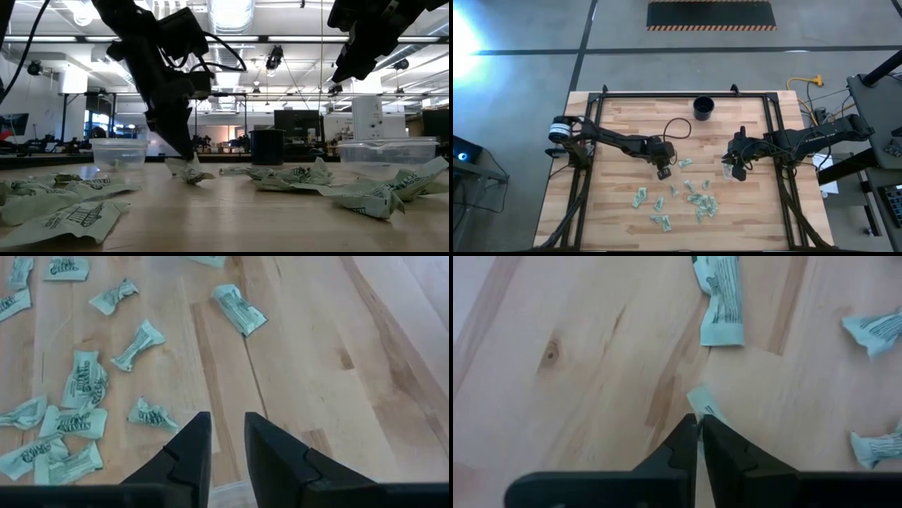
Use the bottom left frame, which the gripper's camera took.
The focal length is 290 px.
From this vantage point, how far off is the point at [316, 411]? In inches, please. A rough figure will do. About 10 in.
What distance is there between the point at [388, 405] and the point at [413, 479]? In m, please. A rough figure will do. Somewhere around 0.06 m.
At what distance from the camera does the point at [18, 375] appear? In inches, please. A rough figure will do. Somewhere near 11 in.
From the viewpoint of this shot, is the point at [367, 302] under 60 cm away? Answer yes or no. Yes.
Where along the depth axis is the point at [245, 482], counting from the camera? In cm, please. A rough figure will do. The camera is 23 cm from the point at [245, 482].
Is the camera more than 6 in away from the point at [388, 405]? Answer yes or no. Yes.
